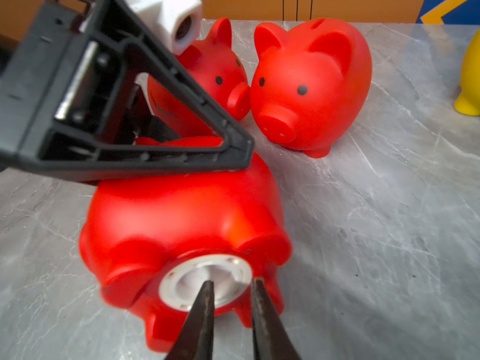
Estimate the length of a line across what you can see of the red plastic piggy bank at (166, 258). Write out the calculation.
Real size ≈ 8.4 cm
Opposite edges: (95, 275), (284, 231)
Size in pixels = √((284 - 95)² + (275 - 231)²) = 194 px
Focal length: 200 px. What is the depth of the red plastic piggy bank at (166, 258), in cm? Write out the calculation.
Distance from the camera = focal length · real size / size in pixels = 200 · 8.4 / 194 = 8.7 cm
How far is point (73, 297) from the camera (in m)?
0.172
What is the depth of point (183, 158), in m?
0.085
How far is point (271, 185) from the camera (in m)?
0.105
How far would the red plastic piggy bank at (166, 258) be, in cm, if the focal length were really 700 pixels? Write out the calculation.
Distance from the camera = focal length · real size / size in pixels = 700 · 8.4 / 194 = 30.3 cm
